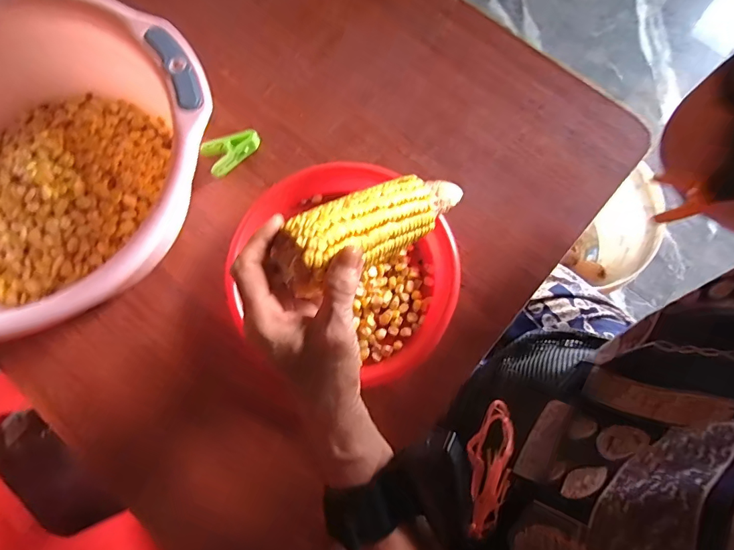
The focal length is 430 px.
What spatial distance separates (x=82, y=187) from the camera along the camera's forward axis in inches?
15.21

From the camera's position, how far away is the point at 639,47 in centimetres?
127.0

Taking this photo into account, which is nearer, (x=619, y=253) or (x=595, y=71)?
(x=619, y=253)

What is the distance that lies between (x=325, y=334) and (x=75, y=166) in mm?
308

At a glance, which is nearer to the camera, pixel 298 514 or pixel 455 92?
pixel 298 514

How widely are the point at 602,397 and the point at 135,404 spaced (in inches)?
14.97

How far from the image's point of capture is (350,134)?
0.457m

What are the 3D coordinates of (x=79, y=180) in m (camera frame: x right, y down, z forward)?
(-0.258, -0.084, 0.387)

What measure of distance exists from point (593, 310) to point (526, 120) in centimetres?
22.6

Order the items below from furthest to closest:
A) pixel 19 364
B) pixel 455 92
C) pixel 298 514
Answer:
pixel 455 92 → pixel 19 364 → pixel 298 514

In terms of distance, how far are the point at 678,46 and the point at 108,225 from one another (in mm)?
1620

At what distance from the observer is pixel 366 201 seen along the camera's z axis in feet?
0.965

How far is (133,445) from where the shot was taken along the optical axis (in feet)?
1.213

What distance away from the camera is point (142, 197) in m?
0.412

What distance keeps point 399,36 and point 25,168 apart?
1.306ft

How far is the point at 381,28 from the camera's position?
0.494 metres

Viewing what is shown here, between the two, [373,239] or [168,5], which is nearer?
[373,239]

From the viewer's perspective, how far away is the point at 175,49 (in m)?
0.358

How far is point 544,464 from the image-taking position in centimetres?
29.7

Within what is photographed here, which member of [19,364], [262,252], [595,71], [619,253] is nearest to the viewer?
[262,252]

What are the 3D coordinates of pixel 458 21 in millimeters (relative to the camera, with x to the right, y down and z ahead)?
(104, -289, 493)

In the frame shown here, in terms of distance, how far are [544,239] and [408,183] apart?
180 millimetres

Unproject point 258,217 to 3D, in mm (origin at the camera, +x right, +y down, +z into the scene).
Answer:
(-104, -55, 414)
